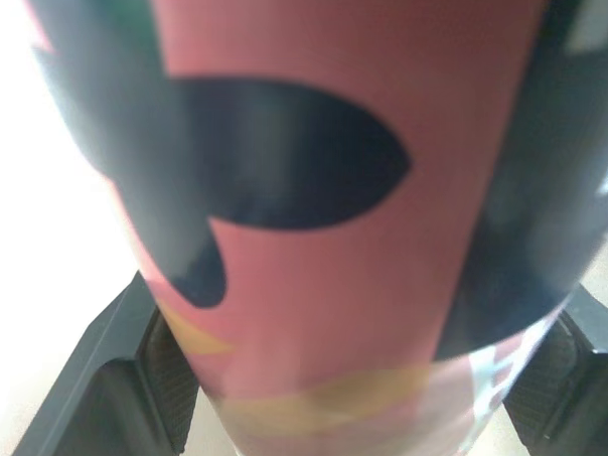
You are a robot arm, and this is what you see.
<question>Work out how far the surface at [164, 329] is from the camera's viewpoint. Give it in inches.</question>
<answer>2.5</answer>
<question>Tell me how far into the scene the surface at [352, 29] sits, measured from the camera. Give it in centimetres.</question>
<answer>3.2</answer>
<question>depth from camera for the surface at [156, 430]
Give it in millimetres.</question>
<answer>64</answer>
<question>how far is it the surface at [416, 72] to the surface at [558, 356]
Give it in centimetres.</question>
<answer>5.2</answer>
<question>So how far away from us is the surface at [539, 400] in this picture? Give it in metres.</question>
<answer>0.065</answer>
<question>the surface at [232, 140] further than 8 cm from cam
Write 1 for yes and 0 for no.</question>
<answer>0</answer>
